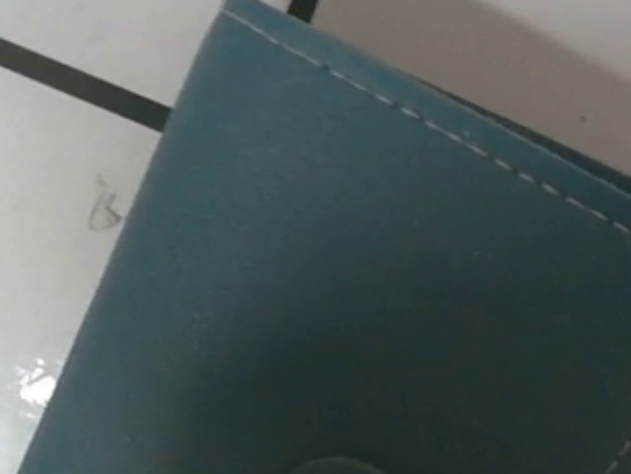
Could you estimate how far the card holder at pixel (393, 429) is from the camera? Report lengths in centimetres. Round it.
10 cm
Could you estimate how far point (536, 181) is from the camera? Report lengths in centimetres. Round it.
9 cm
Could you estimate how far point (208, 346) is from the camera? Report lengths in centimetres. Round it.
10 cm
Could you estimate how far point (609, 402) is from the camera? Report lengths in centimetres. Round it.
9 cm
Could you estimate how far point (308, 63) is from the camera? Report lengths in centimetres. Round it.
10 cm
Could you estimate how far point (418, 55) is from the camera? Report lengths in centimetres. Round it.
12 cm
Judge whether point (600, 362) lies more than 5 cm away from the camera. Yes or no?
yes
How far is it from point (418, 55) over to the card holder at pixel (393, 429)? Report lengths in centimetres. Round it.
5 cm
